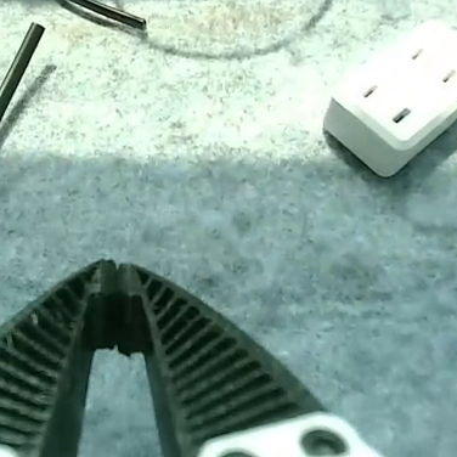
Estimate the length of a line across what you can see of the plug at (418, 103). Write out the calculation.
Actual size ≈ 3.1 cm
Opposite edges: (376, 55), (443, 131)
Size in the image = sqrt((443 - 376)^2 + (131 - 55)^2) = 101 px
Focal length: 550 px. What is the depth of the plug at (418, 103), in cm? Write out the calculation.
Depth = focal length * actual size / size in the image = 550 * 3.1 / 101 = 16.9 cm
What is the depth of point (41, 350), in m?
0.090
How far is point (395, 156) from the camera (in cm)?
16.3
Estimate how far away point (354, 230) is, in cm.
16.8
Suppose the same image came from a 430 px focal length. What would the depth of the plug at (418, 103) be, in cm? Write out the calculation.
Depth = focal length * actual size / size in the image = 430 * 3.1 / 101 = 13.2 cm
